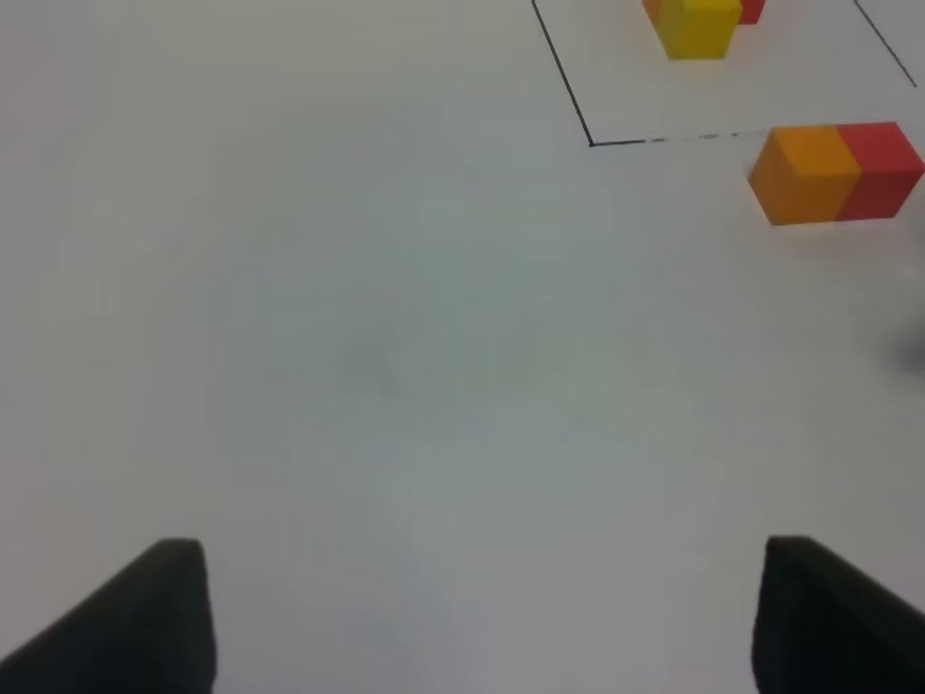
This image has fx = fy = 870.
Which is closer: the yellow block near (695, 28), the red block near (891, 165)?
the red block

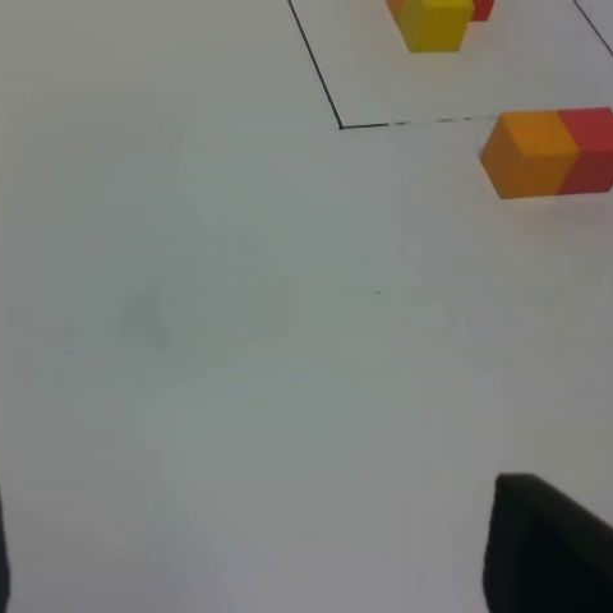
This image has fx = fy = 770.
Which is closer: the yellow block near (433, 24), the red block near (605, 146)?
the red block

